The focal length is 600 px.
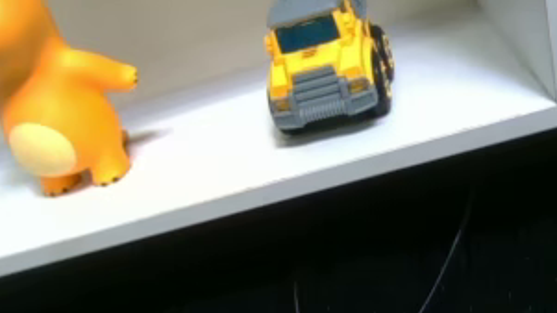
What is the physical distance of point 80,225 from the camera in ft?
1.11

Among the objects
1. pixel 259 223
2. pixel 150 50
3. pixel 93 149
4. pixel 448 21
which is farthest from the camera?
pixel 150 50

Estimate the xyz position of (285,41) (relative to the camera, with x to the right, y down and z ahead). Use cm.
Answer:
(0.5, -5.8, 31.5)

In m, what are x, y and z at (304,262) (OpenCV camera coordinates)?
(0.018, 0.069, 0.388)

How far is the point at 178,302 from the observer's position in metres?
0.40

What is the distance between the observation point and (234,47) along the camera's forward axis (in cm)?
48.0

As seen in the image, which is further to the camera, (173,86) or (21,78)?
(173,86)

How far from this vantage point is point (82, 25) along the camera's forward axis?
48.3 cm

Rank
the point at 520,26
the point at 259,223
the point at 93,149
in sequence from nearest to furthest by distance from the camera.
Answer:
1. the point at 520,26
2. the point at 93,149
3. the point at 259,223

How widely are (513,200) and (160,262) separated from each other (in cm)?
25.6

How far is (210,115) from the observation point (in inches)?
16.56

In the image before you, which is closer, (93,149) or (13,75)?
(13,75)

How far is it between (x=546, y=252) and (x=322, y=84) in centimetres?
15.3

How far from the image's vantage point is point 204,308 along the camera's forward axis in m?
0.38

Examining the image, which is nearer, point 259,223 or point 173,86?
point 259,223

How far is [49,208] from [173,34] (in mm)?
172

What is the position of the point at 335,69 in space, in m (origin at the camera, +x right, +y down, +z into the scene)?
(0.029, -0.042, 0.301)

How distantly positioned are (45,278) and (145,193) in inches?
7.93

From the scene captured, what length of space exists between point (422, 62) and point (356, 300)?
15.3cm

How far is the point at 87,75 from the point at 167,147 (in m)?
0.07

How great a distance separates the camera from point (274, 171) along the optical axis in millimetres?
312

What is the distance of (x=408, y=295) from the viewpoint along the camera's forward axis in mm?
326

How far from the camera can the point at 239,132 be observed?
0.38 m
